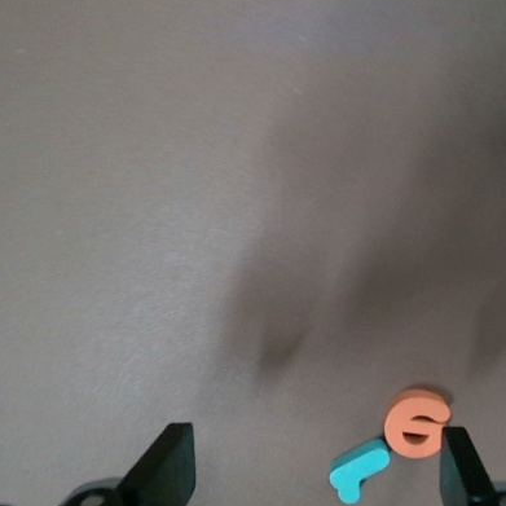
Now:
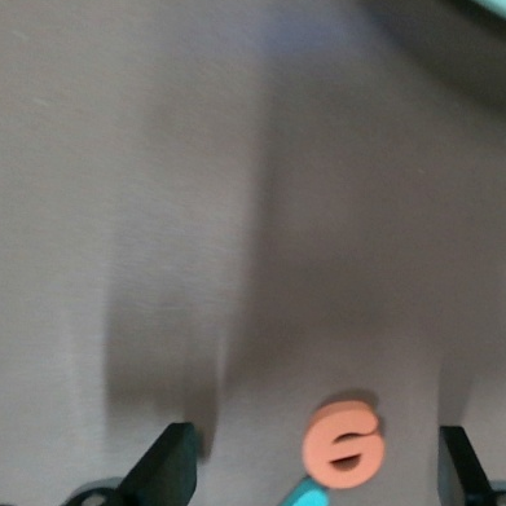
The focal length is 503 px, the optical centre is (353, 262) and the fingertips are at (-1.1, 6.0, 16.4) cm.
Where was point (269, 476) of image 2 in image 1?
[349, 428]
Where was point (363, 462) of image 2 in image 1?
[427, 442]
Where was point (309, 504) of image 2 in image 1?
[374, 459]
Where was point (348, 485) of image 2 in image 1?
[409, 455]
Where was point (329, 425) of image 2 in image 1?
[411, 405]
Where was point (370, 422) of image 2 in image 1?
[444, 414]
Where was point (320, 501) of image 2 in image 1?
[382, 459]
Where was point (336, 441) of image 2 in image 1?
[412, 419]
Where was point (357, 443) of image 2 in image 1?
[429, 426]
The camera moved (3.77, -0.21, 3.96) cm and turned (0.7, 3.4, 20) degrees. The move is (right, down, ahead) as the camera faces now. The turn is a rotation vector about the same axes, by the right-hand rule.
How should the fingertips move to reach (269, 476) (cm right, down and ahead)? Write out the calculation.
Match in image 1: (349, 428)
Lens distortion: small
Corrected for the turn = (349, 428) rotated by (-0.7, -3.4, -20) degrees = (378, 431)
Disparity in x = 378 − 269 = 109 px
Pixels from centre = 378 − 353 = 25 px
Depth = (focal length × move right − pixels from centre × move ahead) ÷ disparity = (503 × 3.77 − 25 × 3.96) ÷ 109 = (1896.31 − 99) ÷ 109 = 1797.31 ÷ 109 = 16.5 cm
Right of the camera = (x − centre x) × depth ÷ focal length = (269 − 353) × 16.5 ÷ 503 = -2.8 cm
Down from the camera = (y − centre y) × depth ÷ focal length = (476 − 262) × 16.5 ÷ 503 = 7.0 cm
From the fingertips = (right, down, depth) − fingertips = (-2.8, 7.0, 16.5) − (-1.1, 6.0, 16.4) = (-1.7, 1.0, 0.1) cm
Between the fingers? maybe
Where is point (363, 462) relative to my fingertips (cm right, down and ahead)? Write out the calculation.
Match in image 1: (427, 442)
Lens distortion: small
Corrected for the turn = (427, 442) rotated by (-0.7, -3.4, -20) degrees = (455, 416)
Disparity in x = 455 − 363 = 92 px
Pixels from centre = 455 − 353 = 102 px
Depth = (focal length × move right − pixels from centre × move ahead) ÷ disparity = (503 × 3.77 − 102 × 3.96) ÷ 92 = (1896.31 − 403.92) ÷ 92 = 1492.39 ÷ 92 = 16.2 cm
Right of the camera = (x − centre x) × depth ÷ focal length = (363 − 353) × 16.2 ÷ 503 = 0.3 cm
Down from the camera = (y − centre y) × depth ÷ focal length = (462 − 262) × 16.2 ÷ 503 = 6.4 cm
From the fingertips = (right, down, depth) − fingertips = (0.3, 6.4, 16.2) − (-1.1, 6.0, 16.4) = (1.4, 0.4, -0.2) cm
Between the fingers? yes
